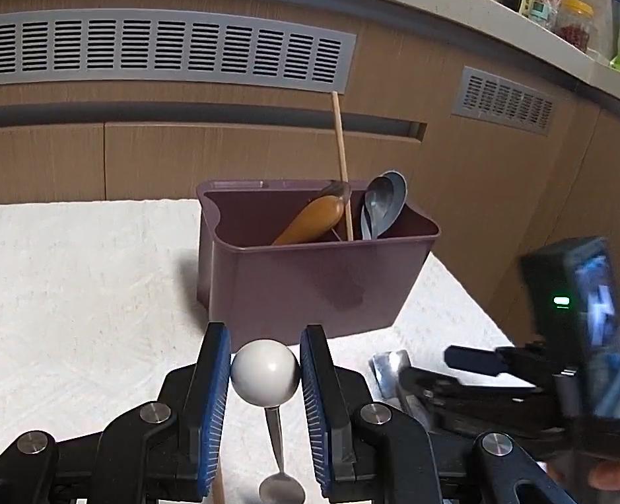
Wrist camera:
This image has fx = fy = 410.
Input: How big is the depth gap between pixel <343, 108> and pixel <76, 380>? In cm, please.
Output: 25.8 centimetres
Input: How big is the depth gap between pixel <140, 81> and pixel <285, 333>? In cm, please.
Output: 6.6 centimetres
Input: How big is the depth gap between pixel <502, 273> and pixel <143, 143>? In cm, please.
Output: 48.5 centimetres
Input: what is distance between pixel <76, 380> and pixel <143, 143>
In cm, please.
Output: 29.0 centimetres
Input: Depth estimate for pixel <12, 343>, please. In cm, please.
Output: 24.9 centimetres
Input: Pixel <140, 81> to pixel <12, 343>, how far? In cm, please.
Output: 30.0 centimetres
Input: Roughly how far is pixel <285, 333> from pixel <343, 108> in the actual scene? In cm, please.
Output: 31.8 centimetres
